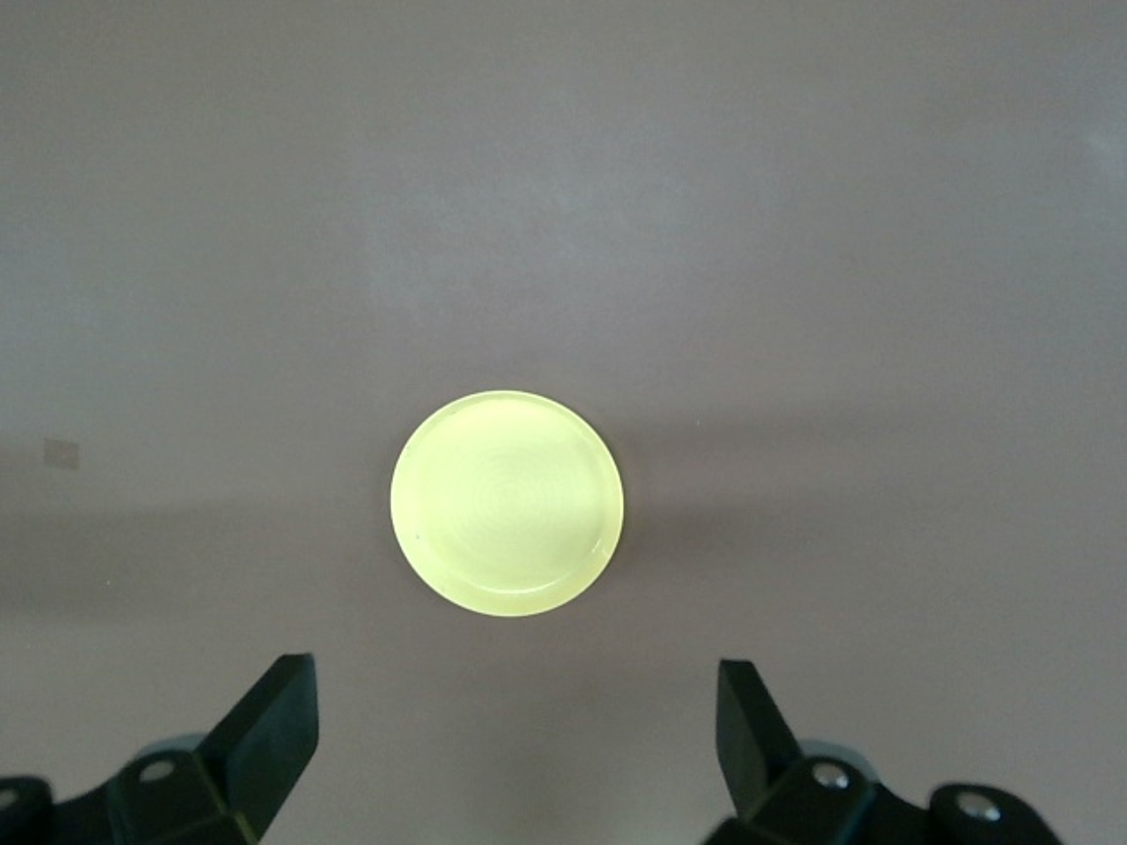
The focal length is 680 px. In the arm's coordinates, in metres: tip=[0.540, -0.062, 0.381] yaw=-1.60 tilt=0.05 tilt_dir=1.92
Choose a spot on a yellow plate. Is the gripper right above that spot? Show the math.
Yellow plate: at (506, 484)
Spot straight below the gripper: (573, 436)
Offset right in the picture ≈ -0.055 m
Offset up in the picture ≈ -0.040 m
Picture right, in the arm's axes = (cos(yaw), sin(yaw)) = (cos(-1.60), sin(-1.60)) = (-0.029, -1.000)
Picture up, in the arm's axes = (-sin(yaw), cos(yaw)) = (1.000, -0.029)
Move = offset right × picture right + offset up × picture up = -0.055 × (-0.029, -1.000) + (-0.040) × (1.000, -0.029) = (-0.038, 0.056) m
Goal = tip + move = (0.540, -0.062) + (-0.038, 0.056) = (0.502, -0.006) m
Distance to move = √((-0.038)² + 0.056²) = 0.068 m
Lined up (within 0.02 m)? 0.068 ≥ 0.02, so no
